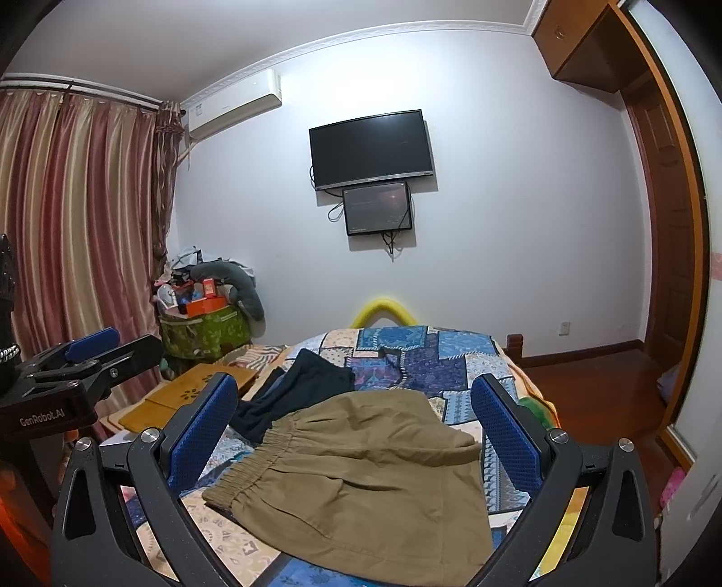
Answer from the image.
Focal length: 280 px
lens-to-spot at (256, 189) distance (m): 1.8
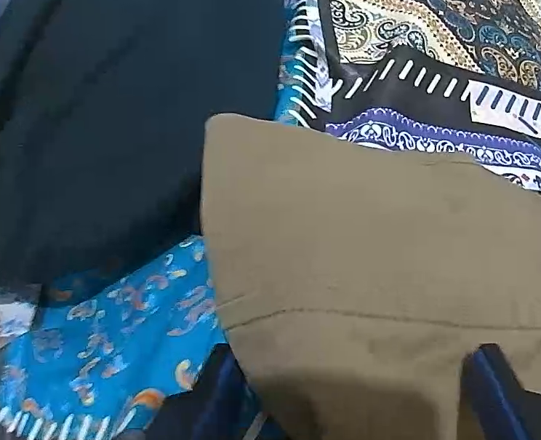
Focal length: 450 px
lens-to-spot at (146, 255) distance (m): 0.2
